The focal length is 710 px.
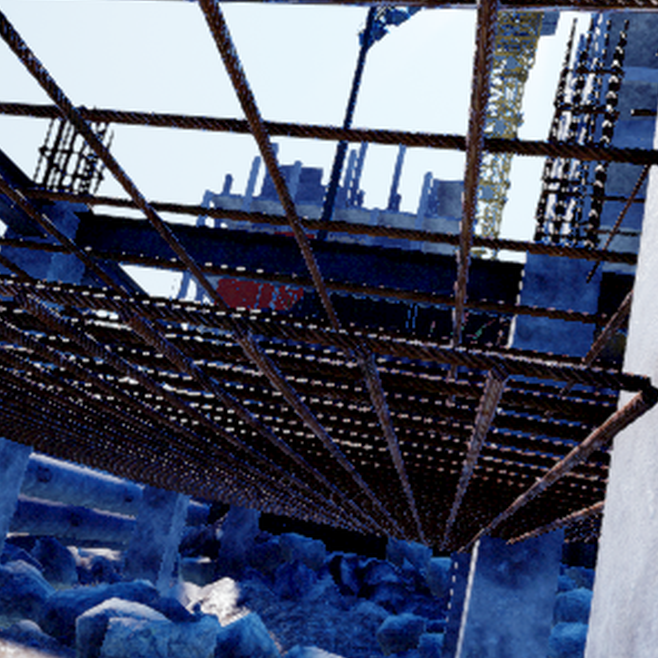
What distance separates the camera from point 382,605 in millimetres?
14753

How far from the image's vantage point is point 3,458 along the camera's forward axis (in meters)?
6.50

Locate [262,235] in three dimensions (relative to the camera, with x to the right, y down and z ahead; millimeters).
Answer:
(-674, -849, 6836)

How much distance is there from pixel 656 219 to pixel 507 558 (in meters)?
4.55

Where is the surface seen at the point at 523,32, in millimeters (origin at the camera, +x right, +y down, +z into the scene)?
(14285, -22093, 58163)

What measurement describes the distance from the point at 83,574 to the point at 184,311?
617 inches

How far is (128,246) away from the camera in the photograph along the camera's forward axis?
7.17 metres

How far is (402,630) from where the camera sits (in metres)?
11.2

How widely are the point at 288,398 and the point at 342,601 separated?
1345cm

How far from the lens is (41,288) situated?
1469 mm

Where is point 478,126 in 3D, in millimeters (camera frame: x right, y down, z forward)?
(272, -374, 1424)

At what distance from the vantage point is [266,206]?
6842 centimetres

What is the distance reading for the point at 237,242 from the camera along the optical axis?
7.01 metres

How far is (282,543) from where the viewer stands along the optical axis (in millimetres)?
15874

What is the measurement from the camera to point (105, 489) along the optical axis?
12.8m

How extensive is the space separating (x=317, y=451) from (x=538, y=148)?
5.54 ft
